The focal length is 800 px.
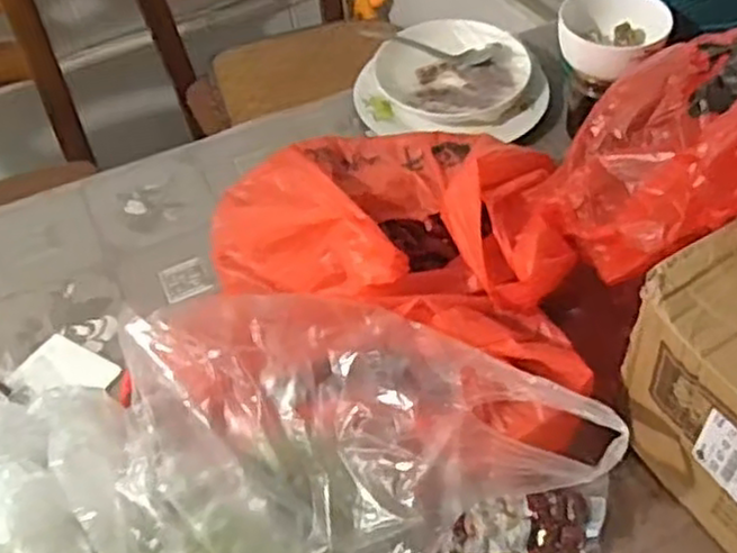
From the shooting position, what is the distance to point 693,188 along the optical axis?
54.6 cm

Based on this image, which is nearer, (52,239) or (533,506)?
(533,506)

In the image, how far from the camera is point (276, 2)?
5.525ft

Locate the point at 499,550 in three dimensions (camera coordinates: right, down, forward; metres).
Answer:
(0.093, 0.193, 0.562)

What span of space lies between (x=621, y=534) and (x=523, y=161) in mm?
334

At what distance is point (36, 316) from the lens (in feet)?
2.589

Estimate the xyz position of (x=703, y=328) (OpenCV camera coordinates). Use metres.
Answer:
(0.208, 0.032, 0.477)

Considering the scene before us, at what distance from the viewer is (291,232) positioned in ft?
2.247

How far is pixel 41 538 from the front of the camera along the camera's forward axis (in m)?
0.558

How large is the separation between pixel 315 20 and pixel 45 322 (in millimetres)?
1106

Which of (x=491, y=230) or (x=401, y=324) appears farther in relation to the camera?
(x=491, y=230)

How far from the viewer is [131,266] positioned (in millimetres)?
813

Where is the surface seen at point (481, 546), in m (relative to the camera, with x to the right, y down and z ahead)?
(0.081, 0.191, 0.563)

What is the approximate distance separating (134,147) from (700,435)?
155.0cm

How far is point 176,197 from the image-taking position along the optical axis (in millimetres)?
876

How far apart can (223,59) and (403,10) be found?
1.269ft

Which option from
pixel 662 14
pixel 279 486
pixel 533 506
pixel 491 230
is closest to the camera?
pixel 279 486

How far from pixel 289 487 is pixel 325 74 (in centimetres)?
134.6

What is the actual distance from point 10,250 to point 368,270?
0.442 metres

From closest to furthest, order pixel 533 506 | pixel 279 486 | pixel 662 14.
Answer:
pixel 279 486
pixel 533 506
pixel 662 14

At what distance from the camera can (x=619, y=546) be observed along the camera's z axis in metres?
0.588

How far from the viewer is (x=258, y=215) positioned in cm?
71.8

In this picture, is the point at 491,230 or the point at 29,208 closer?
the point at 491,230
